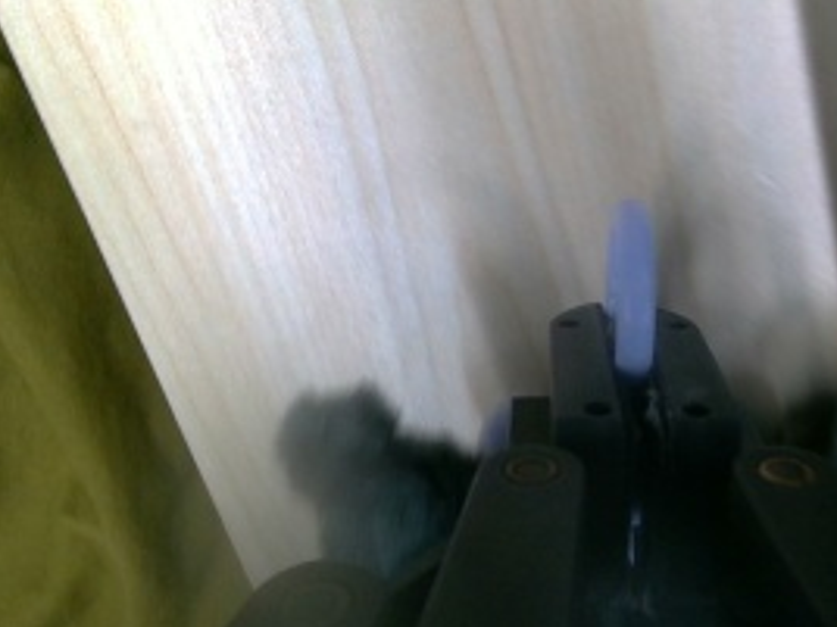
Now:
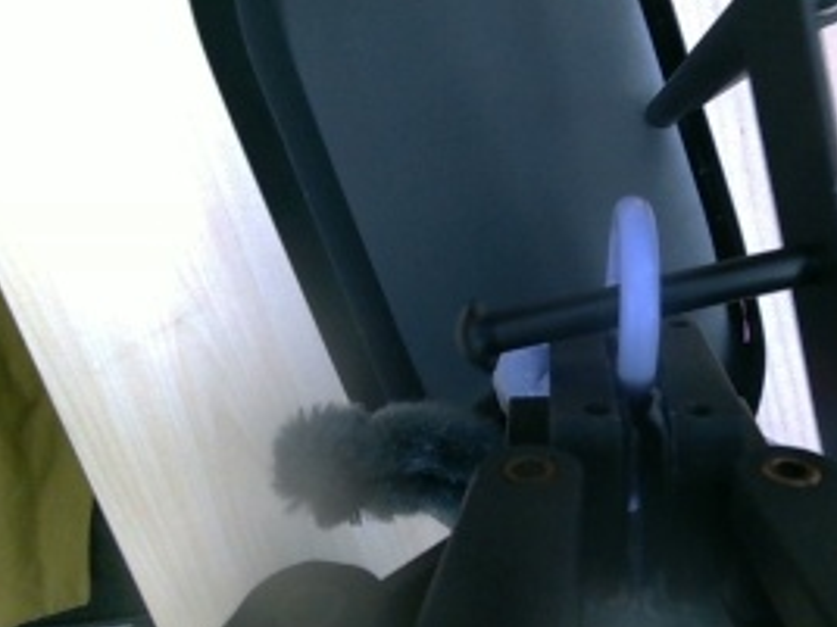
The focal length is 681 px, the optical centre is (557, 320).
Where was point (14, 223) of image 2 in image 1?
[177, 216]
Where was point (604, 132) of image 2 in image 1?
out of view
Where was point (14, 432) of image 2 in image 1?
[157, 528]
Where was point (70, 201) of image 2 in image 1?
[304, 177]
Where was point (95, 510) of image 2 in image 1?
hidden
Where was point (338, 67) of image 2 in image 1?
out of view
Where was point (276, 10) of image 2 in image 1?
out of view
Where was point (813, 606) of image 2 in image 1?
on the gripper
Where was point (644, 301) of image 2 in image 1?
moved
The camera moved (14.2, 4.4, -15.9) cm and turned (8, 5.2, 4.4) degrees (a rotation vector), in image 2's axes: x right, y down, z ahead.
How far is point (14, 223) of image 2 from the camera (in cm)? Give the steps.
Same point in image 1: (177, 216)
Lens distortion: small
Corrected for the turn = (177, 216) rotated by (-8, -5.2, -4.4) degrees = (92, 342)
Shift in y = 342 − 223 = 119 px
Pixels from centre = 342 − 320 = 22 px
Depth = (focal length × move down − pixels from centre × move ahead) / shift = (681 × 4.4 − 22 × (-15.9)) / 119 = (2996.4 − (-349.8)) / 119 = 3346.2 / 119 = 28.1 cm
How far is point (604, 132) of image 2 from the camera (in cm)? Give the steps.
Same point in image 1: out of view, so can't triangulate
Estimated depth ≈ 25.3 cm
